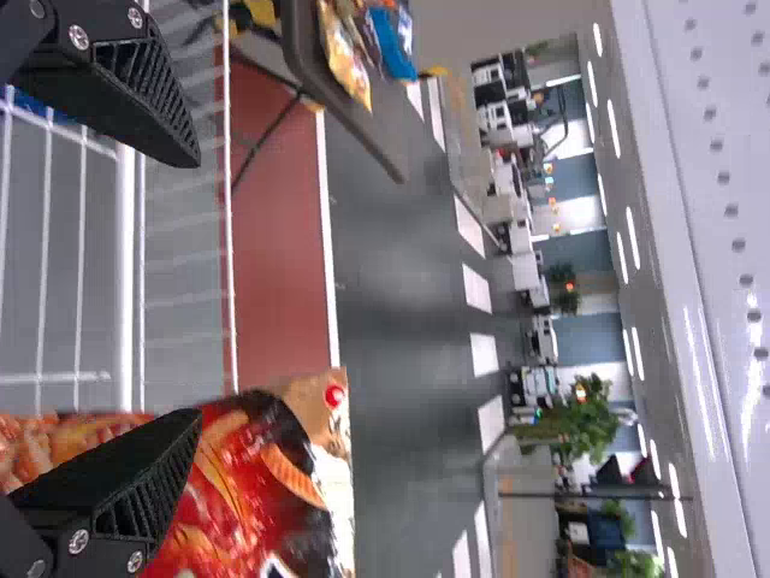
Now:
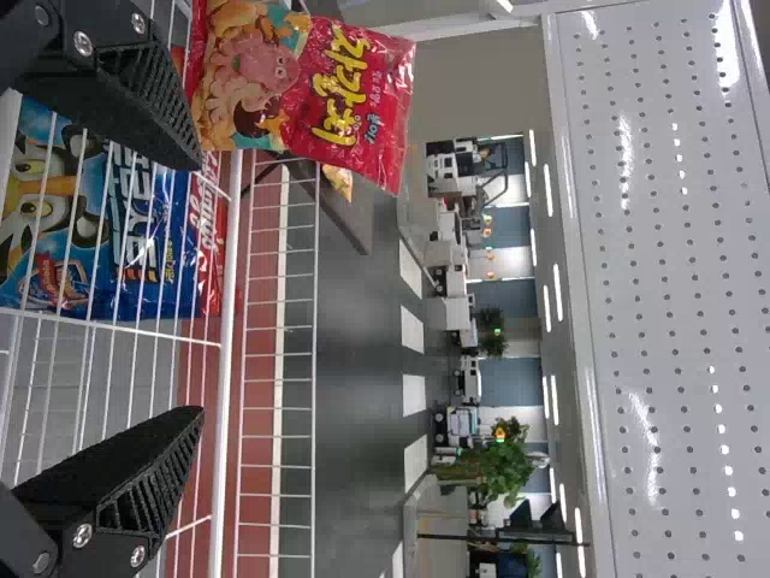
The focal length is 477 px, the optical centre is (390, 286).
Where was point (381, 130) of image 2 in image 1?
out of view
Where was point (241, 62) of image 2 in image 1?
out of view
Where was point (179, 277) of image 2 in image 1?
hidden
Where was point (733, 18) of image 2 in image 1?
out of view
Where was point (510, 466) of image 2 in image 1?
[594, 424]
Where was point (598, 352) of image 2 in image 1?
[660, 38]
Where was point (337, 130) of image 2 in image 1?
out of view
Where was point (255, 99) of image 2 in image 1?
out of view
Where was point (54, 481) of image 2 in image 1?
on the gripper
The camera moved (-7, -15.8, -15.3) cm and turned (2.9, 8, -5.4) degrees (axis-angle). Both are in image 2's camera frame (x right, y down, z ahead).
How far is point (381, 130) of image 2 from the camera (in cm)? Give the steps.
In image 1: out of view, so can't triangulate
Depth by eye: about 47.7 cm
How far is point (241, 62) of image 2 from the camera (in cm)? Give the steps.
In image 1: out of view, so can't triangulate
Depth by eye: about 43.6 cm
